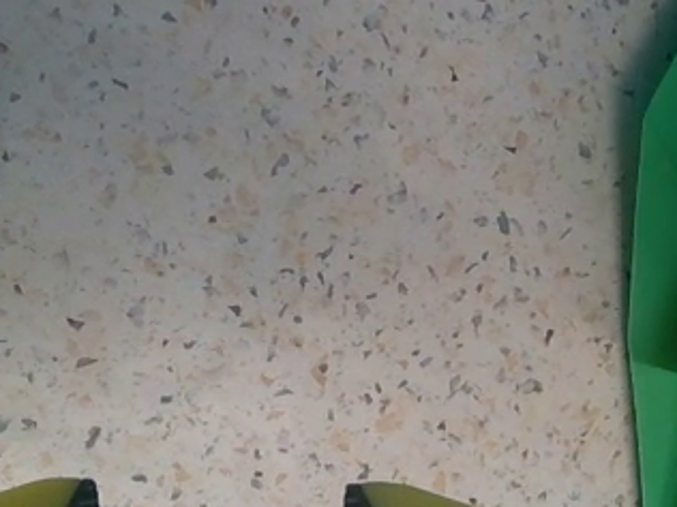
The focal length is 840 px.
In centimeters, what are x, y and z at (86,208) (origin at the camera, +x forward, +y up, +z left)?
(14.5, 0.8, 4.5)

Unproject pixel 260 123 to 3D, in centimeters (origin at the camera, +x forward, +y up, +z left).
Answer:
(15.9, 2.5, 1.5)

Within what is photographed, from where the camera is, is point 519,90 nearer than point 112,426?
No

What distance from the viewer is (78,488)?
8.3cm

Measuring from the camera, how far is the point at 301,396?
0.171 metres

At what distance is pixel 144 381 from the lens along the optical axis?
0.155m

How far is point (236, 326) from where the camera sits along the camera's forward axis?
6.38 inches

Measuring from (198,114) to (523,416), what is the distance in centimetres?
10.2

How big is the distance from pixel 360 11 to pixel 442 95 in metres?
0.025

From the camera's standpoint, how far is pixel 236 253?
0.525ft

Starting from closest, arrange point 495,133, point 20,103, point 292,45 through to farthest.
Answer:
1. point 20,103
2. point 292,45
3. point 495,133

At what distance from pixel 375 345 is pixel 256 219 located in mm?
38

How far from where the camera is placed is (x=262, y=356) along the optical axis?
0.166 meters

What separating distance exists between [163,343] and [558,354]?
0.307 ft

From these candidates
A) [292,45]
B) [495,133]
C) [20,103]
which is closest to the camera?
[20,103]

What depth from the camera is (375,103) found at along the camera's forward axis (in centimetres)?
17.0

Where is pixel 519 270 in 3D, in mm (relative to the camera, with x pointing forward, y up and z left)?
(192, -4, -39)

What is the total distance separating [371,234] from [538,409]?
2.40 inches

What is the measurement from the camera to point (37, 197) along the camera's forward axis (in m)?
0.141

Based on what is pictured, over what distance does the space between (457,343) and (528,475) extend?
0.127ft

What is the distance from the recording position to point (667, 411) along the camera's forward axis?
21.6cm

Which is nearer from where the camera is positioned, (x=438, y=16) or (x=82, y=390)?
(x=82, y=390)
